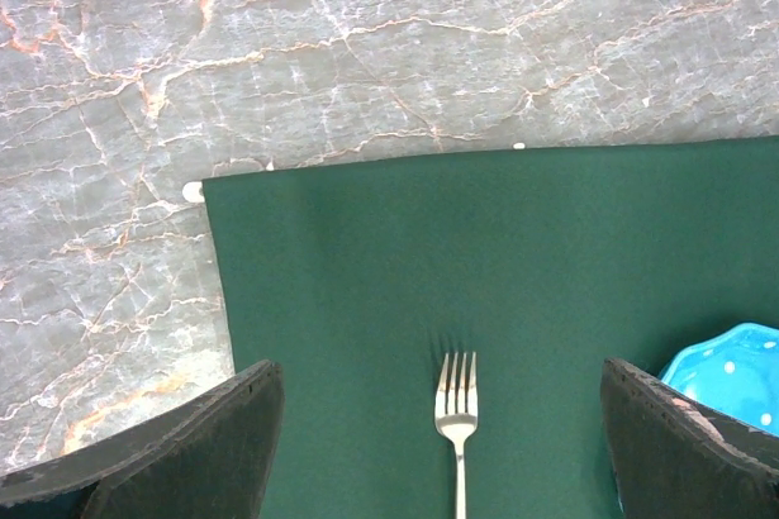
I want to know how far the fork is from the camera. 341 mm.
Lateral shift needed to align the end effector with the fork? Right 8 mm.
